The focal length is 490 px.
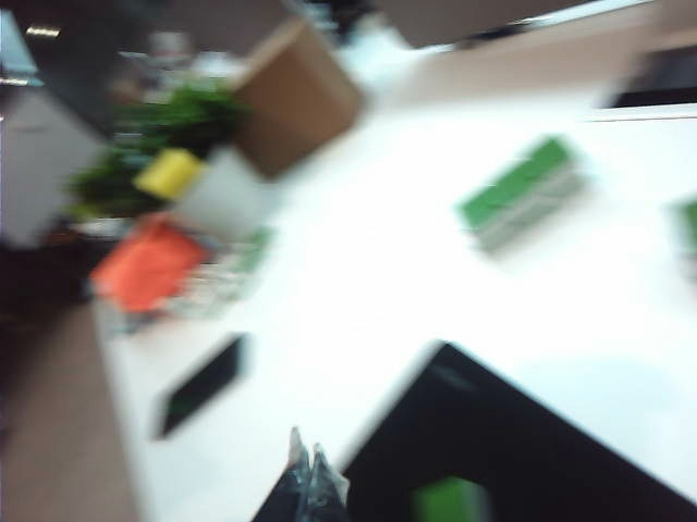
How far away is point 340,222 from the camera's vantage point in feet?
2.127

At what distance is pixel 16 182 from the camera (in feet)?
9.967

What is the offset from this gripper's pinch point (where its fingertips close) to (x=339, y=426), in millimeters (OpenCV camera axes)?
(-4, 107, 330)

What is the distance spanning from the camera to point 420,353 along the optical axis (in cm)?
41.1

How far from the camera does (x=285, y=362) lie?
53.9 centimetres

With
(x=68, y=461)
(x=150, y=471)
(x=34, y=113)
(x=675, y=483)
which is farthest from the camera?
(x=34, y=113)

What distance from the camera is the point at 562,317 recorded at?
0.342 m

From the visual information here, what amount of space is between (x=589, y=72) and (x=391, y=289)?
0.284 m

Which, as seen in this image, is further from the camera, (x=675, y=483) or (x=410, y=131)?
(x=410, y=131)

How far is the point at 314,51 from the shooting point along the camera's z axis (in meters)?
0.754

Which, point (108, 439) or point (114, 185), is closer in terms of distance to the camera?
point (114, 185)

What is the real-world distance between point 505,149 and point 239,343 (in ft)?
1.285

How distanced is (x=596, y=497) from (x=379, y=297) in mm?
270

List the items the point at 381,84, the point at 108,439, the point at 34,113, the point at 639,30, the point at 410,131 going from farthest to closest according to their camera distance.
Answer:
1. the point at 34,113
2. the point at 108,439
3. the point at 381,84
4. the point at 410,131
5. the point at 639,30

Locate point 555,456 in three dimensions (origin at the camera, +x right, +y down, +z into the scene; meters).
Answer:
(0.116, 0.114, 0.288)

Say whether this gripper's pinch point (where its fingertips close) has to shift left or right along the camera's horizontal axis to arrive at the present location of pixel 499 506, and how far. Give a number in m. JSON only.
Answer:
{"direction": "right", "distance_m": 0.094}

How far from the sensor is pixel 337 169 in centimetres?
75.9

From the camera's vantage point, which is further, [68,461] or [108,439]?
[68,461]

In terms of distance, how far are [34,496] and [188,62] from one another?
226.3cm

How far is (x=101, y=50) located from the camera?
3.961 metres

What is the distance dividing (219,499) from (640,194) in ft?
1.478

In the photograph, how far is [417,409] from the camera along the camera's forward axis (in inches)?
14.81

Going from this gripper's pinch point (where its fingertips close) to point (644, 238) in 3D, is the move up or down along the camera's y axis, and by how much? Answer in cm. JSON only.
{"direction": "up", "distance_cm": 5.1}

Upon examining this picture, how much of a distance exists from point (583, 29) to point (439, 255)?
296 millimetres

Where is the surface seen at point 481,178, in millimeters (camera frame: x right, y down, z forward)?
(127, -81, 497)

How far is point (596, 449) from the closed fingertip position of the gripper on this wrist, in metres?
0.239

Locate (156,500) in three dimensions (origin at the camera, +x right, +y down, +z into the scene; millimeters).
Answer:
(-218, 266, 548)
